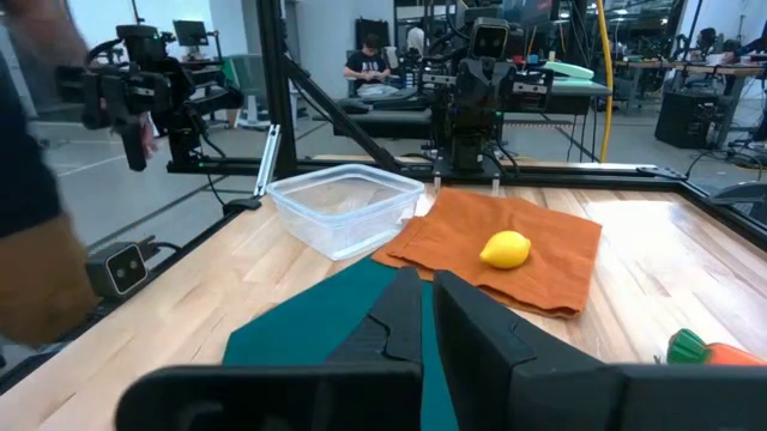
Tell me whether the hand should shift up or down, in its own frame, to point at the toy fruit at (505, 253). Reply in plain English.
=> The gripper should go down.
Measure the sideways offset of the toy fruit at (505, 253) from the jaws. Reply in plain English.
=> 12.8 cm to the right, approximately.
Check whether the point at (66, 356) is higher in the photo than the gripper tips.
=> No.
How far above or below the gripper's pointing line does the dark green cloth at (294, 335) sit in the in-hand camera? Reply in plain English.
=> Estimate: 16.7 cm down.
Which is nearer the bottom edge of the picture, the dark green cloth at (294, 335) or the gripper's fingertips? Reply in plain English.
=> The dark green cloth at (294, 335) is nearer the bottom of the picture than the gripper's fingertips.
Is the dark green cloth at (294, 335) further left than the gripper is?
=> Yes
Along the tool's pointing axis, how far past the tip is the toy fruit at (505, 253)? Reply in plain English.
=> Something like 29.9 cm.
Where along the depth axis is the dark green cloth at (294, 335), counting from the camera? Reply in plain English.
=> Roughly 35.1 cm.
